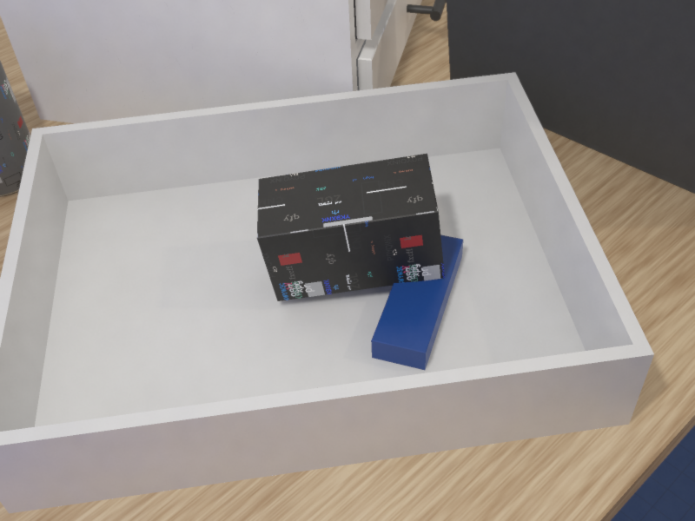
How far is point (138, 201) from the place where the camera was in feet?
2.344

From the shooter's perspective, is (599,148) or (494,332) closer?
(494,332)

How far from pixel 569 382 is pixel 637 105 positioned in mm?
279

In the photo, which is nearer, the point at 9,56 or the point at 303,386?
the point at 303,386

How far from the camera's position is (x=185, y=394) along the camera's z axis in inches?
22.54

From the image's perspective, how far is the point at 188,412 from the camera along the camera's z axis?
476 millimetres

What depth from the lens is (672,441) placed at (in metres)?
0.541

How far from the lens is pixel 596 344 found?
55.9 centimetres

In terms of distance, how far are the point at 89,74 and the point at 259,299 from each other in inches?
11.25

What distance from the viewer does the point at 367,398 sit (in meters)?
0.483

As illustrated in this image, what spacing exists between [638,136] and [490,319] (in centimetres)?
21.7

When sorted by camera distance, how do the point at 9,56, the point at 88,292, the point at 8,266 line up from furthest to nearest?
the point at 9,56 → the point at 88,292 → the point at 8,266

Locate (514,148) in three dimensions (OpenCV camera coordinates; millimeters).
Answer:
(140, -94, 694)

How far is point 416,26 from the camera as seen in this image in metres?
0.896

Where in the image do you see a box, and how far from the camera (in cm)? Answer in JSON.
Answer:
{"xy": [350, 227], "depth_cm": 56.4}

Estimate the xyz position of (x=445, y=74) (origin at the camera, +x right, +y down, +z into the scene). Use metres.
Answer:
(0.098, -0.186, 0.831)

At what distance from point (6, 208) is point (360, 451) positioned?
398mm

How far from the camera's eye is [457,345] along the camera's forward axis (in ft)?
1.940
